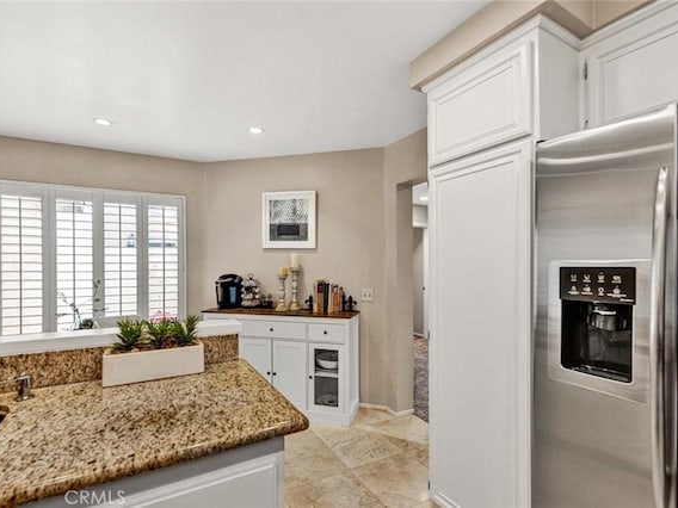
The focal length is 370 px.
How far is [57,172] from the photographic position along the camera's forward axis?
11.5 feet

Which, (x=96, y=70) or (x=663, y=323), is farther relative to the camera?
(x=96, y=70)

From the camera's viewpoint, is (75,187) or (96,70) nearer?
(96,70)

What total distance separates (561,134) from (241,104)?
2.07 m

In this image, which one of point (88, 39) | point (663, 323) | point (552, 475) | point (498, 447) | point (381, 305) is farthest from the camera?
point (381, 305)

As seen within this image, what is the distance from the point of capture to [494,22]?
5.12 ft

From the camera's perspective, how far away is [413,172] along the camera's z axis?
3148 millimetres

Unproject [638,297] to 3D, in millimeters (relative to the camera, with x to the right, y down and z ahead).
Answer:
(913, 133, 1086)

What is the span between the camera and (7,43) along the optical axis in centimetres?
192

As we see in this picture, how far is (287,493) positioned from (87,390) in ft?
4.65

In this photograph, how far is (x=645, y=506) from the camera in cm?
106

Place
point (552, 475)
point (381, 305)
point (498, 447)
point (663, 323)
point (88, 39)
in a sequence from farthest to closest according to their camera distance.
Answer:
point (381, 305) → point (88, 39) → point (498, 447) → point (552, 475) → point (663, 323)

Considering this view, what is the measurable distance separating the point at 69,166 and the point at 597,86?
4.17 meters

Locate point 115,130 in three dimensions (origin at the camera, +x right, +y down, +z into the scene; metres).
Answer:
(-1.91, -1.06, 3.19)

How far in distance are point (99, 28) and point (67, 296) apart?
8.61 feet

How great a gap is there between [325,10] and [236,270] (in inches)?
115

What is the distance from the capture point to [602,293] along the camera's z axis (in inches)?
46.5

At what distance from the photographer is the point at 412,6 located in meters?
1.61

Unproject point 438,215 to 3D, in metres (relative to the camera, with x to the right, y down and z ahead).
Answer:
(0.54, -0.21, 1.97)

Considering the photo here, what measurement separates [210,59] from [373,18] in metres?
0.94

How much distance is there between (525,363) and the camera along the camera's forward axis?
1468 millimetres

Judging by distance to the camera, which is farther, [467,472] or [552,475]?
[467,472]

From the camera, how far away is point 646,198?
108cm
